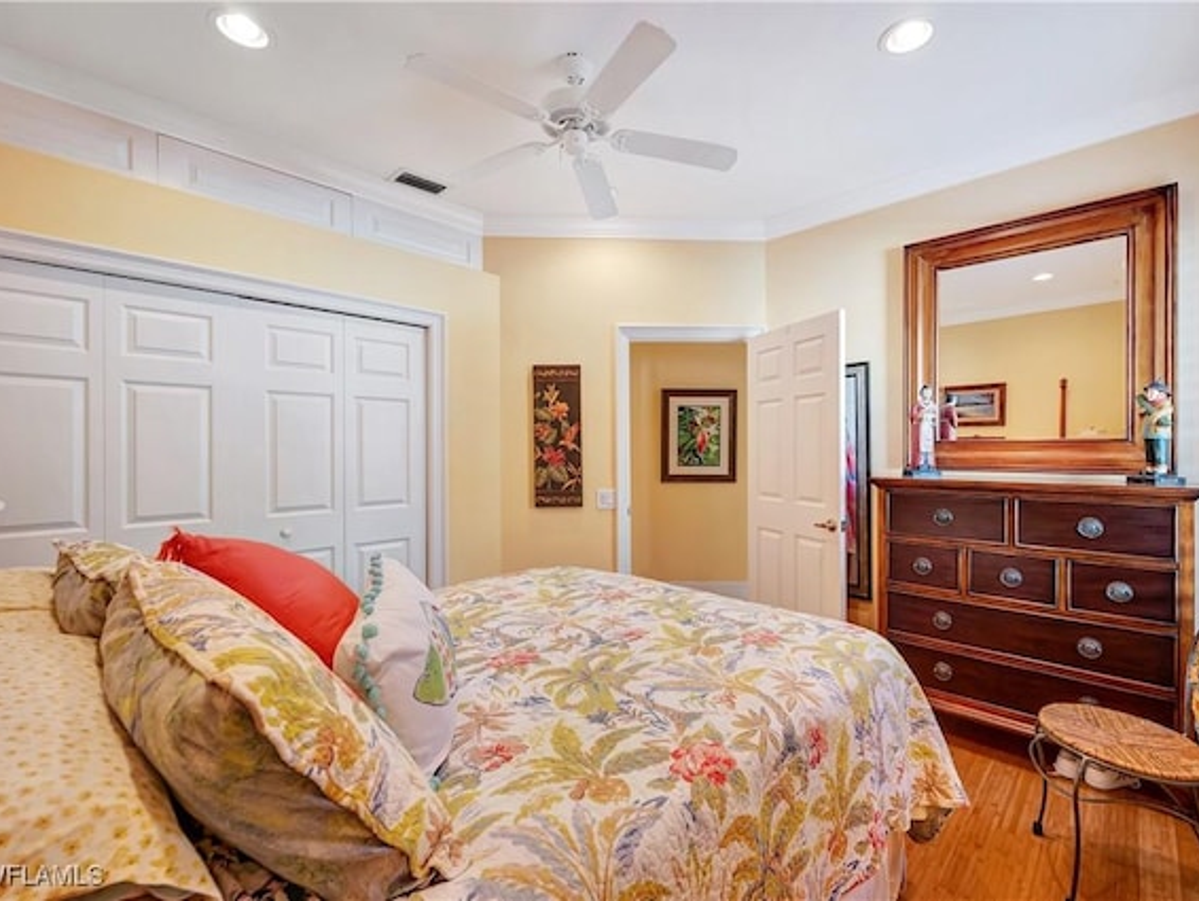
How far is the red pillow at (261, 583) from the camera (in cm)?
108.2
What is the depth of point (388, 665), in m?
0.922
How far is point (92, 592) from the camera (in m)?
1.065
